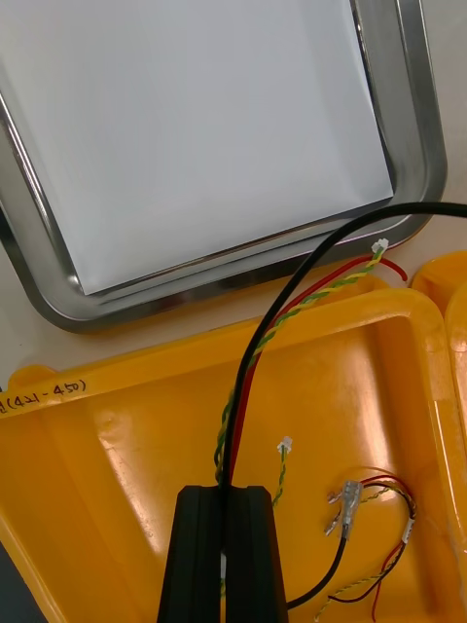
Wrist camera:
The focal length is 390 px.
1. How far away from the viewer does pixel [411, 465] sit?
about 28.1 centimetres
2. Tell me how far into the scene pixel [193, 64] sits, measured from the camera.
about 22.1 centimetres
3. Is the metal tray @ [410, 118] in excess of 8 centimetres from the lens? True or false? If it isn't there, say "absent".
true
